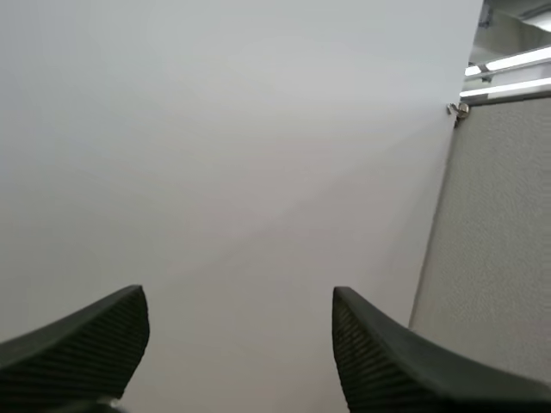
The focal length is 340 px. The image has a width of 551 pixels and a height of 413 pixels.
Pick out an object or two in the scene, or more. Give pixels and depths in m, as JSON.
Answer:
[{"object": "grey panel", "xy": [490, 232], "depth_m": 0.445}]

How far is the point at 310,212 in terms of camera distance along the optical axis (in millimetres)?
465

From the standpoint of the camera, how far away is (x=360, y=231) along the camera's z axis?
1.644 ft

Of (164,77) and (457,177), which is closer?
(164,77)

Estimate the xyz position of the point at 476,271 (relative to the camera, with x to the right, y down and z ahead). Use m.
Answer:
(0.275, 0.085, 0.459)

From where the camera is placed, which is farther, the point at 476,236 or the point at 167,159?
the point at 476,236

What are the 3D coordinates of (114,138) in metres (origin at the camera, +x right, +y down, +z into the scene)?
(-0.175, -0.078, 0.357)

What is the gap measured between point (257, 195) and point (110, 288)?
211 mm

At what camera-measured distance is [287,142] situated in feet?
1.412

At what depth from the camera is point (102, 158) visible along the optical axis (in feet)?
1.173

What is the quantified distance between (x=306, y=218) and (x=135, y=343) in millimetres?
371

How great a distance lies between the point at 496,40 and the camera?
3.077 metres

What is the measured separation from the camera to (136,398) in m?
0.438

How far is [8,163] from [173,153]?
0.159 m

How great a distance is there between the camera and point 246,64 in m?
0.388

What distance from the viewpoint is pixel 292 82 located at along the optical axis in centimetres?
41.3

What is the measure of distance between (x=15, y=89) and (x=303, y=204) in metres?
0.337

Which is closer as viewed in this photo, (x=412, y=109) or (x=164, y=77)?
(x=164, y=77)
